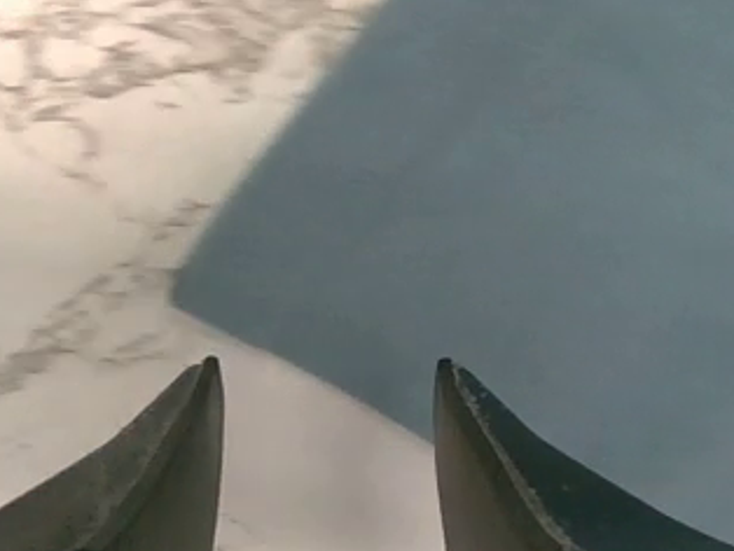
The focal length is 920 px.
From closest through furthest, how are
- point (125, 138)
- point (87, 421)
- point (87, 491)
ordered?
point (87, 491), point (125, 138), point (87, 421)

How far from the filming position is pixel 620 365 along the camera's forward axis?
201mm

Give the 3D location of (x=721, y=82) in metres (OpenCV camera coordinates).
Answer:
(0.068, -0.037, 0.178)

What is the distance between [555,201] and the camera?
18.2 centimetres

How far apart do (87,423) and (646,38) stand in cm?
13.2

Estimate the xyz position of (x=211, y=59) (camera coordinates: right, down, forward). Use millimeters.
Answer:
(-27, -38, 158)

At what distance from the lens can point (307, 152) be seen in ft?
0.55

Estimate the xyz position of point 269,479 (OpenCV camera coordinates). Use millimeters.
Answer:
(-21, 44, 197)

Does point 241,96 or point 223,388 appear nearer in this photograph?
point 241,96

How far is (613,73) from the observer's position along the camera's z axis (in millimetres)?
173

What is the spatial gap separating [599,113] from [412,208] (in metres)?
0.04

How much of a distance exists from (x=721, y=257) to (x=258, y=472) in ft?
0.35

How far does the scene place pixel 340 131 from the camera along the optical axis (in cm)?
16.8

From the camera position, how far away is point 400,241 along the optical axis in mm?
179

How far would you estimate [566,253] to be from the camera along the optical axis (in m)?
0.19

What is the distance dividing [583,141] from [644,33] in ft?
0.07

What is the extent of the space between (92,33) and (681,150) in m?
0.11

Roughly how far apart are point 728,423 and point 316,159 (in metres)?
0.12

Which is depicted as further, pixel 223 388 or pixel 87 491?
pixel 223 388

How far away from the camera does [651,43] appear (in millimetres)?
172

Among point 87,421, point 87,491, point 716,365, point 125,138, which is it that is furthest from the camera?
point 716,365

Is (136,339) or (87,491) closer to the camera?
(87,491)

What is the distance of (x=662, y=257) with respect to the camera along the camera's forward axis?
0.19 metres
